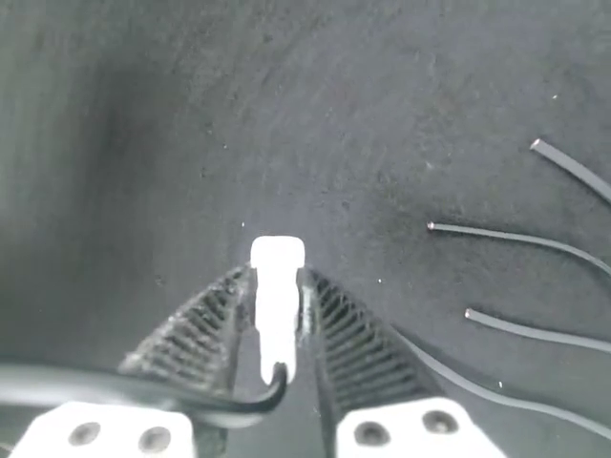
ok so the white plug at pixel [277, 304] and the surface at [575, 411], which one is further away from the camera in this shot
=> surface at [575, 411]
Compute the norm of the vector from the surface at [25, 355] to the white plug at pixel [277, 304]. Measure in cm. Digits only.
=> 14.5
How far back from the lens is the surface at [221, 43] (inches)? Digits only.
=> 6.5
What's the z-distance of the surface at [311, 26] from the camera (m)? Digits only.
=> 0.164
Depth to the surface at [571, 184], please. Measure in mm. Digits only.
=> 178
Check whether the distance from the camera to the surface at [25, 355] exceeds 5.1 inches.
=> Yes
